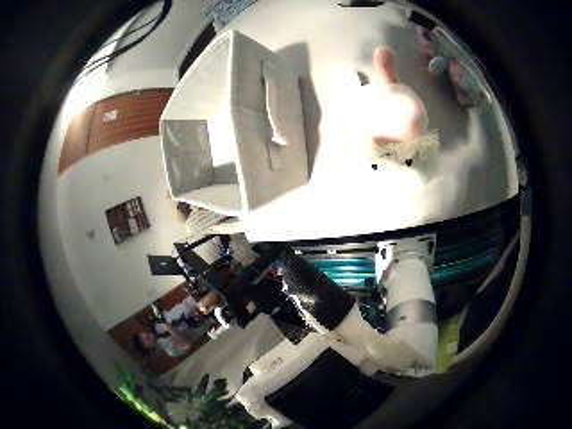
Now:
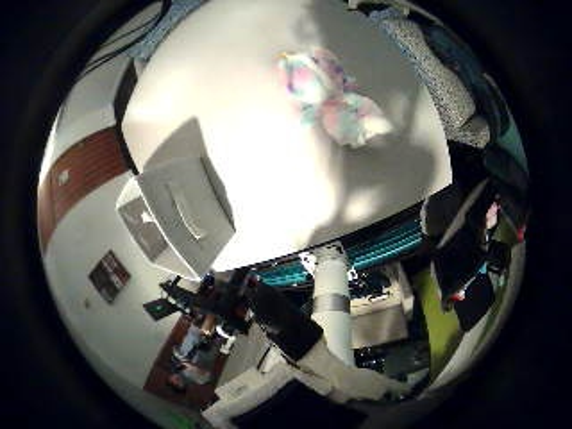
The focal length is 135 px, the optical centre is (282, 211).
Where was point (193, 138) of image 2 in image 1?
[297, 59]
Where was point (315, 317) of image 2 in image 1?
[403, 330]
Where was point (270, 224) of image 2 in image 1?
[371, 176]
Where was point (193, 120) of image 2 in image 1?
[302, 45]
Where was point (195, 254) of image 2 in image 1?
[259, 164]
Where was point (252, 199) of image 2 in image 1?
[358, 133]
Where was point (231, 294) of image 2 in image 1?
[247, 277]
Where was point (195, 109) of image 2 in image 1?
[305, 37]
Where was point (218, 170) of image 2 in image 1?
[319, 92]
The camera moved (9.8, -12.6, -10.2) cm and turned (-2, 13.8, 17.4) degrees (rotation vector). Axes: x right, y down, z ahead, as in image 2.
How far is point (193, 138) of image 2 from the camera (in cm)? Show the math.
Match in image 1: (297, 59)
Lens distortion: too large to triangulate
Depth by eye ≈ 25.1 cm
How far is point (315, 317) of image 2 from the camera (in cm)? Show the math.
Match in image 1: (403, 330)
Lens distortion: too large to triangulate
Depth by eye ≈ 23.7 cm
